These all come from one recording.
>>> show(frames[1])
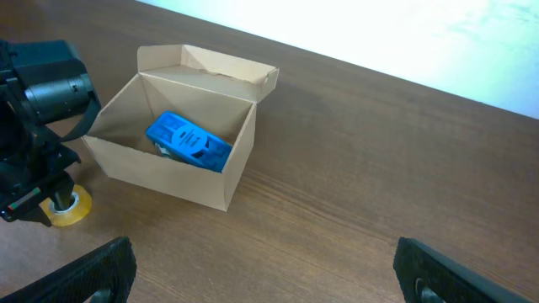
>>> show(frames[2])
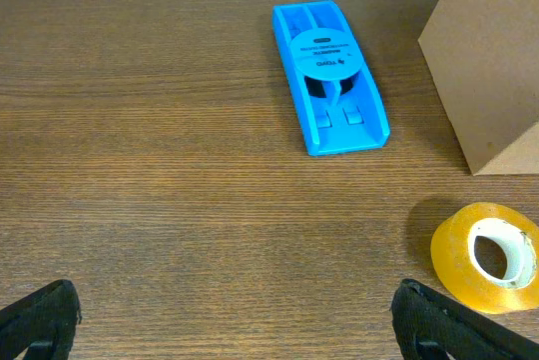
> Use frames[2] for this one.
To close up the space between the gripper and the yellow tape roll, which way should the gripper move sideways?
right
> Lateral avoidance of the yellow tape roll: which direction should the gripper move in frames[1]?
right
